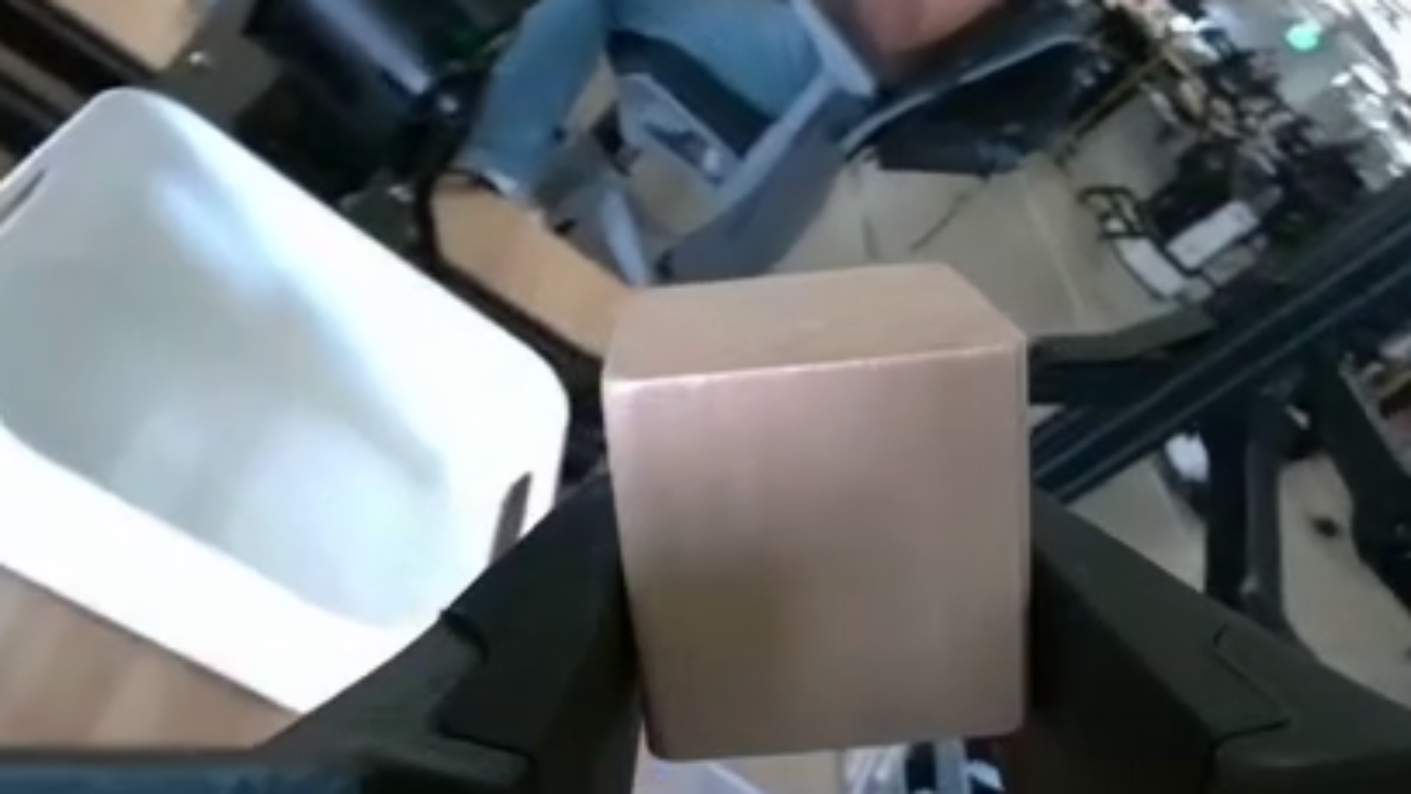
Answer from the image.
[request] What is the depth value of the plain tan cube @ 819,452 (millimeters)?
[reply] 84mm, roughly.
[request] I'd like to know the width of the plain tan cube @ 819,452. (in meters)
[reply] That'd be about 0.031m.
